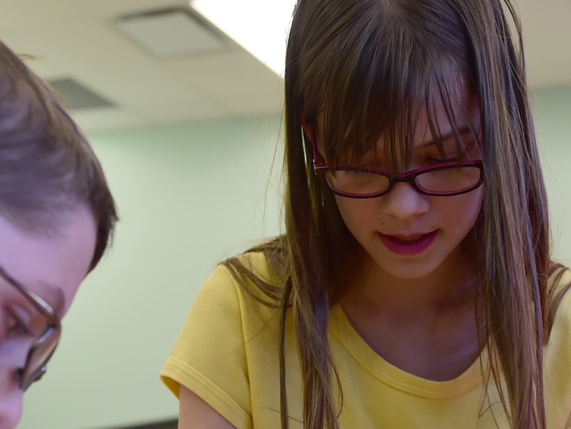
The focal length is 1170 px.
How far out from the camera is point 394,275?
124 centimetres

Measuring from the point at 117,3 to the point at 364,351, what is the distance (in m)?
4.25

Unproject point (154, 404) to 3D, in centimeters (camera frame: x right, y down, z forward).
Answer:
(-76, 111, 690)

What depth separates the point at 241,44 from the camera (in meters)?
5.62

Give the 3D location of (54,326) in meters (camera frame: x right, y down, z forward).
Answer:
(-0.15, 0.08, 0.80)

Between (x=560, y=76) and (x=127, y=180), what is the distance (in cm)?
260

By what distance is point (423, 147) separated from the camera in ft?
3.59

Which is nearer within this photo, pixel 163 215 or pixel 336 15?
pixel 336 15

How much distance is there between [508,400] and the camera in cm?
115

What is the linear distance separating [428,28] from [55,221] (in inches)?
18.0

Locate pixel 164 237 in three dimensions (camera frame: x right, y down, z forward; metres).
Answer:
(-0.71, 0.14, 7.05)

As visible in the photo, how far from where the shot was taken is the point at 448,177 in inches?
44.0

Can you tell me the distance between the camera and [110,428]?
6961mm

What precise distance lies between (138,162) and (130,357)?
1.15m

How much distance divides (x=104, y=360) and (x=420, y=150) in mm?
6179

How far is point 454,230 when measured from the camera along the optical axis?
1136mm

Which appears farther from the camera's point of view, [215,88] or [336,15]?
[215,88]

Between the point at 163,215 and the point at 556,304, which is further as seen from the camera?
the point at 163,215

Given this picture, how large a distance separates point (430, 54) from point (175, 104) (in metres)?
5.50

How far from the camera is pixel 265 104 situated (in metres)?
1.35

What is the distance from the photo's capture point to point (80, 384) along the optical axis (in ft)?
23.4
